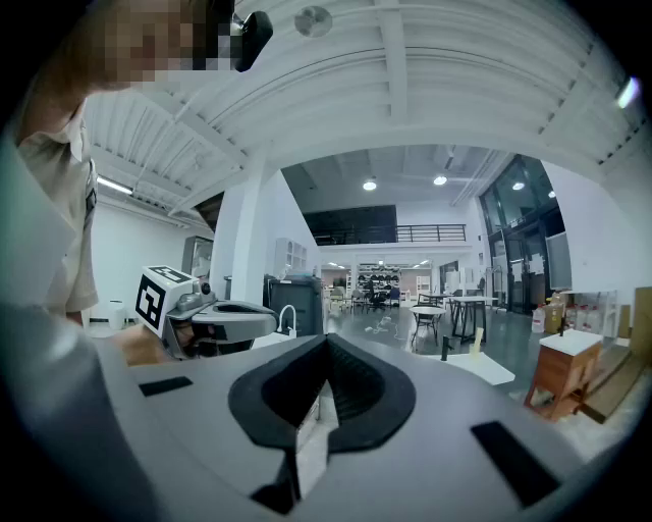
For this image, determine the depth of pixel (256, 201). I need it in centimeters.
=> 145.3 centimeters
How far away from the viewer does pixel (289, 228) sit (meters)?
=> 3.736 meters
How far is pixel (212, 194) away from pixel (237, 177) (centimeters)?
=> 78.9 centimeters
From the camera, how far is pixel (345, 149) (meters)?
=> 1.422 meters
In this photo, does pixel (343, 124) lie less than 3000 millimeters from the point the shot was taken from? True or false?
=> true
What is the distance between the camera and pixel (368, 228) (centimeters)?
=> 750.8 centimeters
